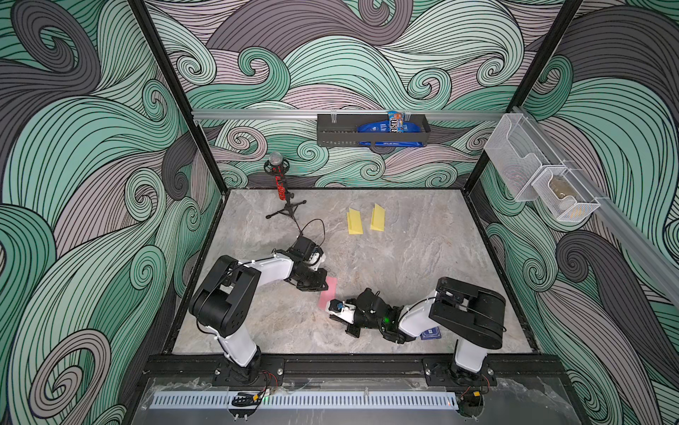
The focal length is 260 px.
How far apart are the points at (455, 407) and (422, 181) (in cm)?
87.8
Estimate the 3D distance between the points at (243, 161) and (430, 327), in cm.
99.0
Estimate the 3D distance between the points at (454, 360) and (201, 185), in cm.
108.5
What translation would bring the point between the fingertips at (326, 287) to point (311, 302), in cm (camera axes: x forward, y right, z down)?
-3.1, -5.3, 4.3
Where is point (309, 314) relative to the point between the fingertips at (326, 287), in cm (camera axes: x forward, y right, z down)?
-5.4, -5.5, 7.3
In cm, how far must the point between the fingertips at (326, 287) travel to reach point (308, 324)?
13.5
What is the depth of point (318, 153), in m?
1.142
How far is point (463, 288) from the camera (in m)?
0.516
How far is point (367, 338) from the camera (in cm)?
81.2
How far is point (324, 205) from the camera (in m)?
1.181
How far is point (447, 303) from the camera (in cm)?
53.0
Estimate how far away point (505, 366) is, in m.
0.765
